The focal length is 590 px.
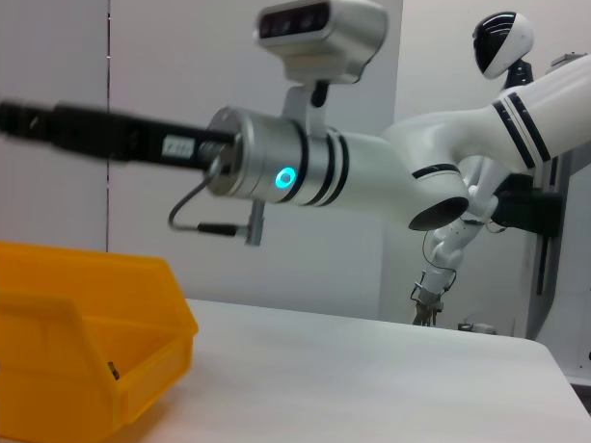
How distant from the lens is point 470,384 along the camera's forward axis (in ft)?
1.956

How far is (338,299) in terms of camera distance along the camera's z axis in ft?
2.766

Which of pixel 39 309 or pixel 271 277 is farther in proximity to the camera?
pixel 271 277

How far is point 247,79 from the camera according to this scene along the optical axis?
0.813 m

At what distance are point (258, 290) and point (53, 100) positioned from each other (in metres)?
0.391

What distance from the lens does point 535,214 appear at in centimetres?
198.2

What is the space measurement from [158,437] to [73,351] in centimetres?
10.4

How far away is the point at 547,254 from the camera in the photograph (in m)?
2.009

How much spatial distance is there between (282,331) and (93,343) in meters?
0.347

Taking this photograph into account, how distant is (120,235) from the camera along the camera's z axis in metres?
0.862

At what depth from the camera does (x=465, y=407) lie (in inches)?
21.32

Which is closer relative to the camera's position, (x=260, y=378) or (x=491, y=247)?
(x=260, y=378)

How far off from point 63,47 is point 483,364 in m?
0.678

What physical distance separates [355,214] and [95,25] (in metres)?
0.438

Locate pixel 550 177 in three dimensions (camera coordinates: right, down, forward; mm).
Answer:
(866, -149, 2017)

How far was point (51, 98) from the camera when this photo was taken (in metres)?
0.827

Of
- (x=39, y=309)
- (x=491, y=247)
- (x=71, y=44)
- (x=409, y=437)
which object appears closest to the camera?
(x=39, y=309)

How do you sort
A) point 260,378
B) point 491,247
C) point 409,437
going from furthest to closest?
point 491,247 → point 260,378 → point 409,437

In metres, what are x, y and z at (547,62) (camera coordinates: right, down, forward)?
(1.019, -0.648, 2.415)

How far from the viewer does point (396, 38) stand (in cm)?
78.8

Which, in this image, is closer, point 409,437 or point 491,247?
point 409,437

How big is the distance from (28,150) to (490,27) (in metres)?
1.645

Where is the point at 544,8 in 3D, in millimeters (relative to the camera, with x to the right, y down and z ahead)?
(992, -853, 2377)
